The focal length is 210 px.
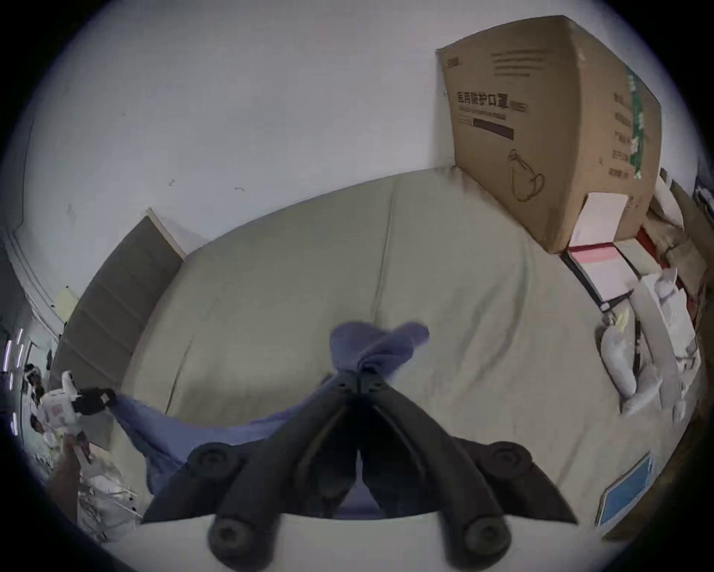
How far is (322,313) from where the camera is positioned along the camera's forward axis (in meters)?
0.394

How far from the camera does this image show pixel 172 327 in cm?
53.4

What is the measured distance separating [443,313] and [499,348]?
0.348ft

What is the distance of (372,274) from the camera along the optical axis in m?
0.427

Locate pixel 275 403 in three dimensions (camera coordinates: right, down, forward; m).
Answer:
(-0.133, 0.191, 0.294)

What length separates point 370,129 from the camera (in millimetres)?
649

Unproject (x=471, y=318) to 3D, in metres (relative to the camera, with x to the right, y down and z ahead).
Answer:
(0.182, 0.051, 0.303)

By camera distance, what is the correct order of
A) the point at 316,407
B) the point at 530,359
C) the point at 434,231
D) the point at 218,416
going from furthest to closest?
the point at 434,231 → the point at 218,416 → the point at 530,359 → the point at 316,407

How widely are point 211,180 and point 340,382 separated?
1.041 metres

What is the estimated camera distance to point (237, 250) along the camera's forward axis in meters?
0.722

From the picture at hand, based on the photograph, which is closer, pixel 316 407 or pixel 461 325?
pixel 316 407

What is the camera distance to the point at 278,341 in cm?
37.8

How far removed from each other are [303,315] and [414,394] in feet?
0.827

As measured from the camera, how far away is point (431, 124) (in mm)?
626

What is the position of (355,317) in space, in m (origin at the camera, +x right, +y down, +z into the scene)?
(-0.002, 0.054, 0.367)

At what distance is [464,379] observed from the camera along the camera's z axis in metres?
0.247

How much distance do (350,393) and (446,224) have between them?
19.09 inches

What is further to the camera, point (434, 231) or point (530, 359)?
point (434, 231)

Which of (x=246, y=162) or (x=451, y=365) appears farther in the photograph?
(x=246, y=162)

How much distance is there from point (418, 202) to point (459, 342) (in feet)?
1.449

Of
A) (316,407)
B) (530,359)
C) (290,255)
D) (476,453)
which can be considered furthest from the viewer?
(290,255)

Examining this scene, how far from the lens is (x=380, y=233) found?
20.28 inches

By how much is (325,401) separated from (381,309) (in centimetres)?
28.8
